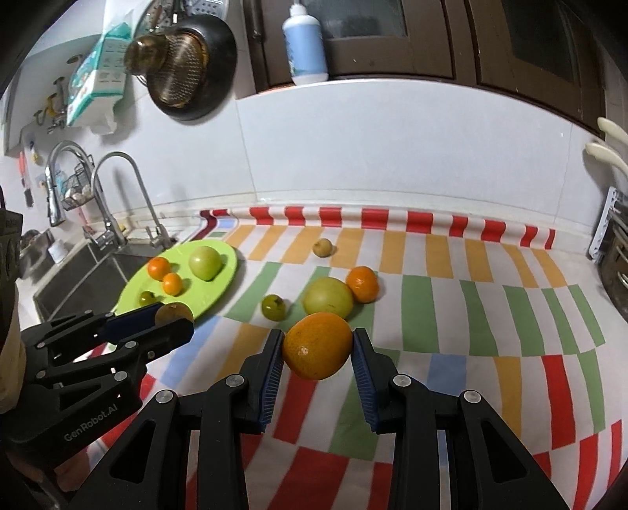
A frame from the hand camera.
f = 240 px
### narrower than 2 inches, the large orange seen at (317, 346)?
Yes

### At what distance from the camera does the striped cloth appear? Say it as you would aloud.
Eight inches

### Not the pixel distance, the real one: how far is the striped cloth seen at (515, 323) from the large orange seen at (317, 346)? Say it as you would aloud.
Ten inches

### What's the z-distance of the large orange seen at (317, 346) from the camera? Say it as you would aloud.
Four inches

